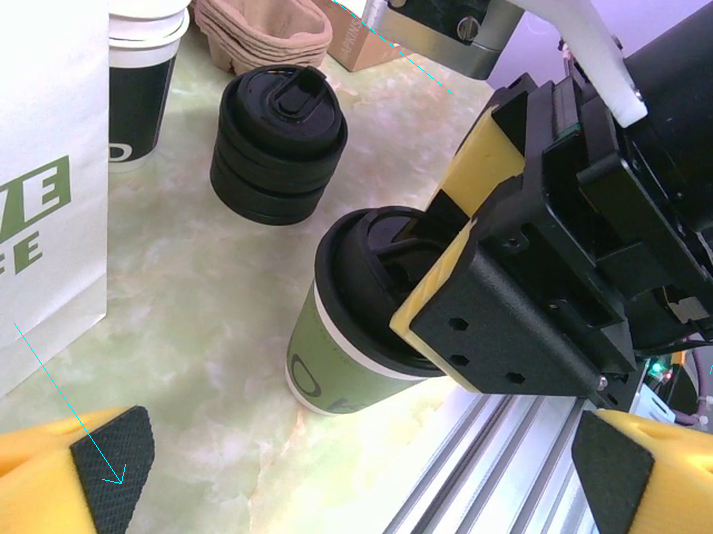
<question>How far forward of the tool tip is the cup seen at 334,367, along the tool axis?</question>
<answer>Something like 3.5 inches.</answer>
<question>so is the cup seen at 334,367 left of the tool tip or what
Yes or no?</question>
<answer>Yes</answer>
